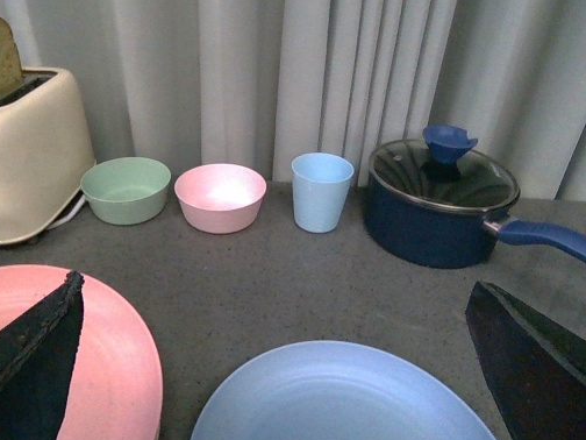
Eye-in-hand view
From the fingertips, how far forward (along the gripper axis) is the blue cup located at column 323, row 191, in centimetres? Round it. Around 39 centimetres forward.
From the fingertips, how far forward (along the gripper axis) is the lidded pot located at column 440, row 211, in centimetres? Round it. Around 33 centimetres forward.
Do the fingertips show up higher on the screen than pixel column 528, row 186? No.
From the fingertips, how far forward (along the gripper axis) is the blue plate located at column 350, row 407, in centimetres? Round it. Around 16 centimetres forward.
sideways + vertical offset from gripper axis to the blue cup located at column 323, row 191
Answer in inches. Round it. It's 4 inches right and 8 inches down.
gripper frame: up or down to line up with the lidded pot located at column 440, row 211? You'd move down.
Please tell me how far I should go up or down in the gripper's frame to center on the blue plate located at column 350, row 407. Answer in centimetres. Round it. It's 26 centimetres down in the gripper's frame.
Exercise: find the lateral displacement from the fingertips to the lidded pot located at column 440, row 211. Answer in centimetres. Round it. It's 21 centimetres right.
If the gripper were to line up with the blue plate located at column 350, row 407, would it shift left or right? Pretty sure it's right.
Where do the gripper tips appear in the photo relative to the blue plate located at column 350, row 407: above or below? The gripper tips appear above the blue plate located at column 350, row 407 in the photo.
